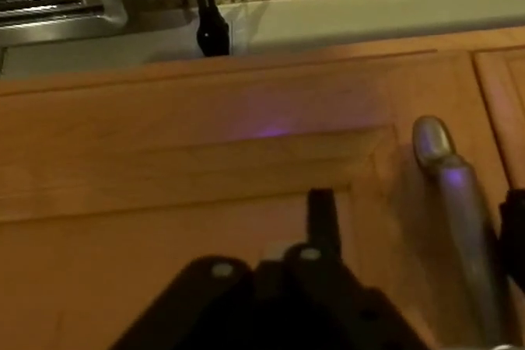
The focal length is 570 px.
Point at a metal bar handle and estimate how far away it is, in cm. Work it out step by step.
Location: (472, 236)
Opposite edges: (451, 238), (491, 223)
Size in the image = sqrt((491 - 451)**2 + (238 - 223)**2) = 43 px
True size ~ 1.3 cm
Depth = focal length * true size / size in the image = 570 * 1.3 / 43 = 17.2 cm
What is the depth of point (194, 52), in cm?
68.9
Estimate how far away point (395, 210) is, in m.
0.205
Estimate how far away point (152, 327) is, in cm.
9.9
